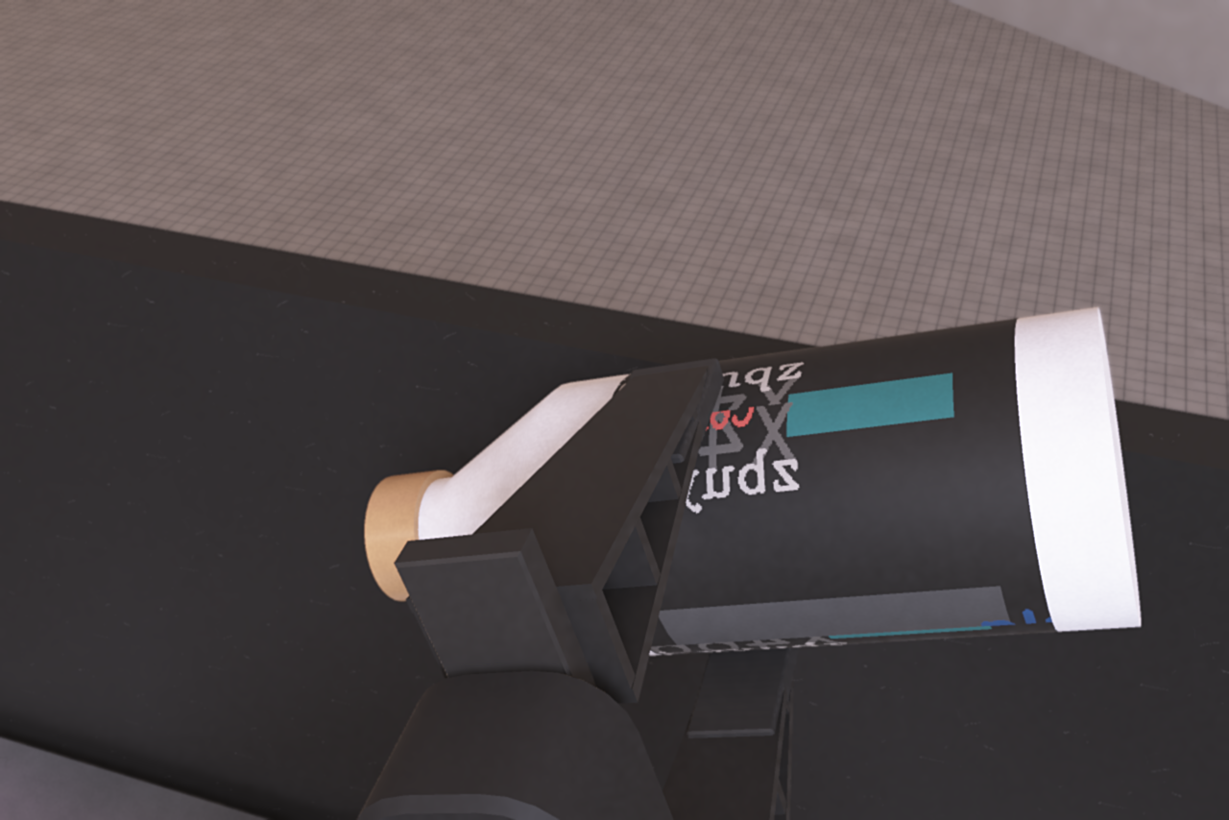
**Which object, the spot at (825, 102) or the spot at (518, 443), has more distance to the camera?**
the spot at (825, 102)

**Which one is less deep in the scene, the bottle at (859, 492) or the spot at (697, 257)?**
the bottle at (859, 492)

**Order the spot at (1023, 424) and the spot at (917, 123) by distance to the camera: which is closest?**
the spot at (1023, 424)

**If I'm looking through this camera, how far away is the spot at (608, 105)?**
roughly 2.94 m

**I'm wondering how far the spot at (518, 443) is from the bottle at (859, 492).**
roughly 0.08 m

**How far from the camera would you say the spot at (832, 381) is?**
roughly 0.26 m

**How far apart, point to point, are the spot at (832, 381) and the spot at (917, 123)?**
roughly 2.74 m

